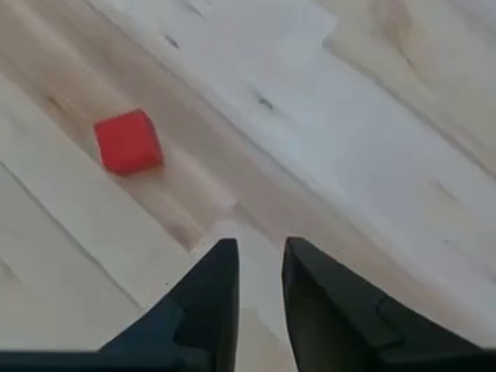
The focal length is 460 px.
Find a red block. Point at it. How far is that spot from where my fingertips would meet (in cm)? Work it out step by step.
Where the fingertips would meet: pixel (262, 259), depth ~ 10.9 cm
Red block: pixel (124, 134), depth ~ 27.0 cm
Ahead = object depth - fingertip depth = 27.0 - 10.9 = 16.1 cm
Right of the fingertips ~ -6.6 cm
Down from the fingertips ~ -4.6 cm
Total distance = sqrt(ahead**2 + right**2 + down**2) = sqrt(16.1**2 + (-6.6)**2 + (-4.6)**2) = 18.0 cm
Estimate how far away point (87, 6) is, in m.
0.322
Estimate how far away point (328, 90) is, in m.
0.289
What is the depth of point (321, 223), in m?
0.275
